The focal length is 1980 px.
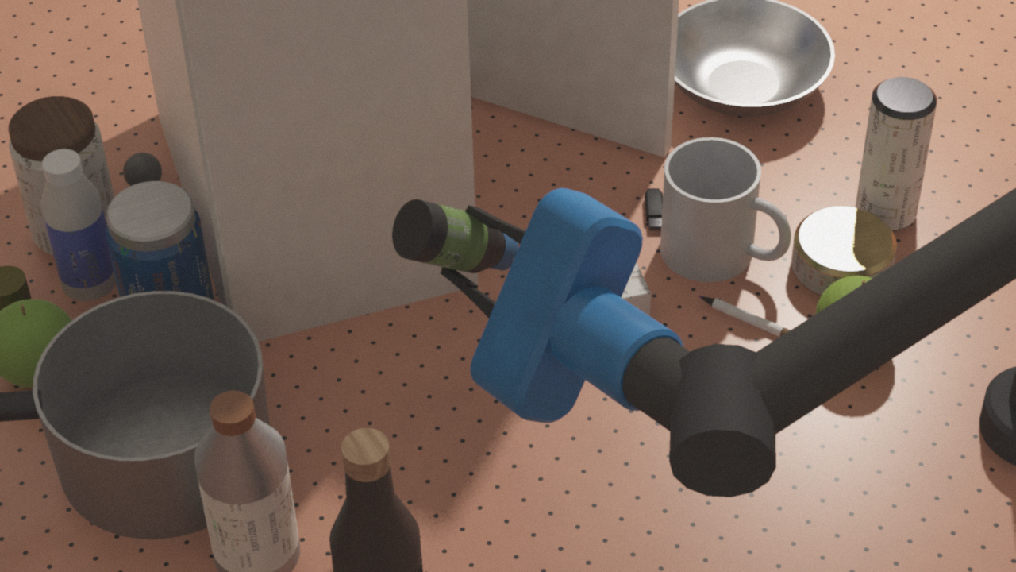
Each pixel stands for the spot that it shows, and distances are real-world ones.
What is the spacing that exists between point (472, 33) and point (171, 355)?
0.418 metres

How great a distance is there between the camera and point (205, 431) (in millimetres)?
1554

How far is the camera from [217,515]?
4.591ft

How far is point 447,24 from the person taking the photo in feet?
4.800

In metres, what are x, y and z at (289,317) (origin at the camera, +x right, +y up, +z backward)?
(-0.178, -0.026, -1.619)

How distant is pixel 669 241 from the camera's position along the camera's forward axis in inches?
65.28

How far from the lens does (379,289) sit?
1.631 m

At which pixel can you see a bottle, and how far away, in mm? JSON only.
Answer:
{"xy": [246, 490], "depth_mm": 1373}

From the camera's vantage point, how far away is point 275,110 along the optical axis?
1465mm

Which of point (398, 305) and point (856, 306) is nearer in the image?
point (856, 306)

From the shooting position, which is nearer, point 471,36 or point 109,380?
point 109,380

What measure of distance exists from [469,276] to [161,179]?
31.0cm

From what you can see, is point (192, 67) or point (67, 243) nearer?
point (192, 67)

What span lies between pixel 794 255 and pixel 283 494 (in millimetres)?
502

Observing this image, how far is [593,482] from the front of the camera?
1.517 metres

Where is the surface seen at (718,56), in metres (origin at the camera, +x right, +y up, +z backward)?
(0.198, 0.216, -1.867)

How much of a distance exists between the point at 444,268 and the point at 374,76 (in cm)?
15.5

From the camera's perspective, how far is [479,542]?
1479 mm

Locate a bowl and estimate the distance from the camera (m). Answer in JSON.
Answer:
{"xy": [750, 56], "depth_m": 1.867}
